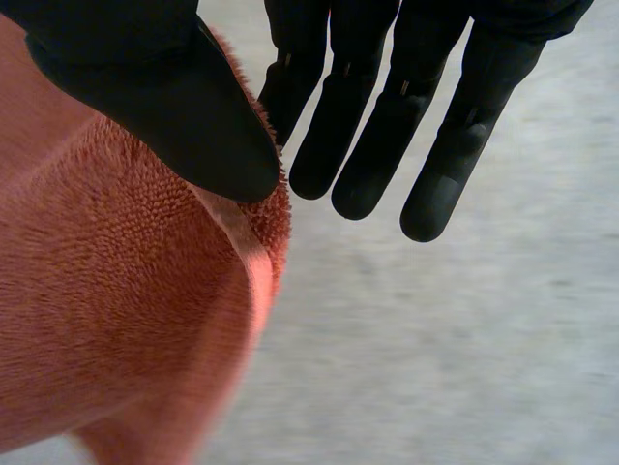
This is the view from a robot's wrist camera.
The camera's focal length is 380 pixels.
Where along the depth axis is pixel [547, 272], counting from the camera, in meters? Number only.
0.607
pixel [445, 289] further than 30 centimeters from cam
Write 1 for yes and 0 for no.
1
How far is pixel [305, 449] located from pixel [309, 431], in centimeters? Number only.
2.5
